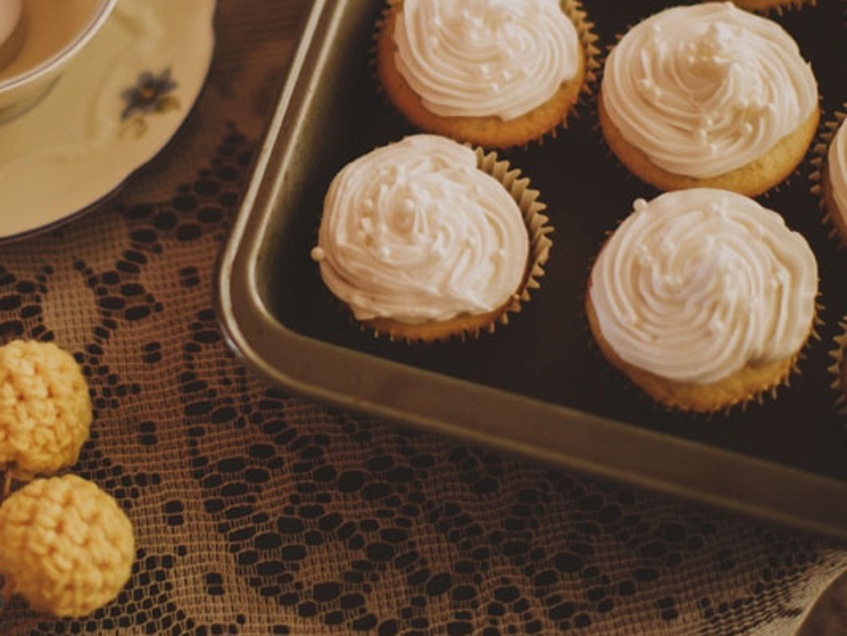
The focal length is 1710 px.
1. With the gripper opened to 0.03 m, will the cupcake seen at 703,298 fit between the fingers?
no
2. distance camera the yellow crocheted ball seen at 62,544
approximately 0.411 m
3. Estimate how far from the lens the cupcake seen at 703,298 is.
approximately 0.452 m
